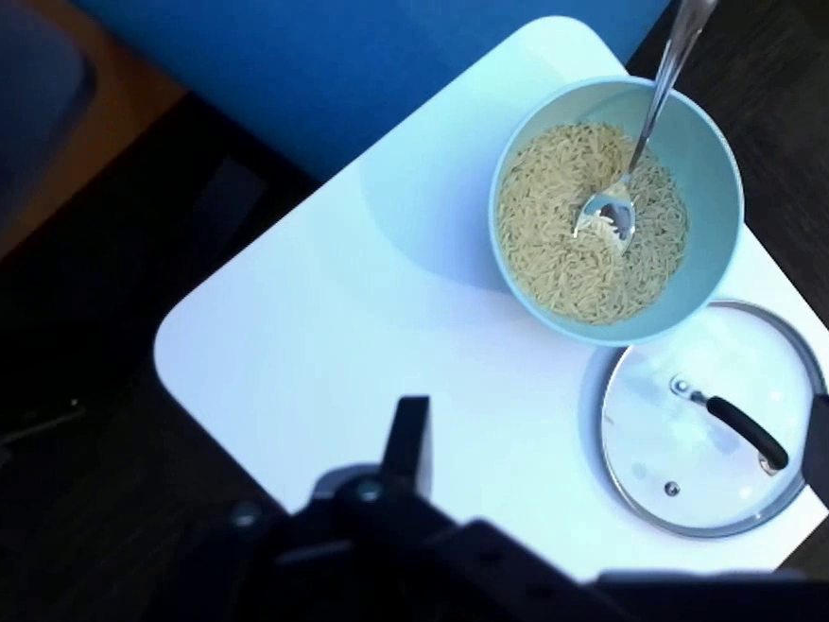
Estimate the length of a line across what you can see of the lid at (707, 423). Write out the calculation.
Real size ≈ 16.3 cm
Opposite edges: (683, 534), (734, 301)
Apparent size = √((734 − 683)² + (534 − 301)²) = 239 px
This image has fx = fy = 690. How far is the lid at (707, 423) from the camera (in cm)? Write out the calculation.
Distance = focal length × real size ÷ apparent size = 690 × 16.3 ÷ 239 = 47.1 cm
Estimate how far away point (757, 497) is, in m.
0.48
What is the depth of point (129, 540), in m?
1.05
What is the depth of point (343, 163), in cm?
63.2
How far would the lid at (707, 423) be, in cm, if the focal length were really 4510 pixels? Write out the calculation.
Distance = focal length × real size ÷ apparent size = 4510 × 16.3 ÷ 239 = 307.6 cm
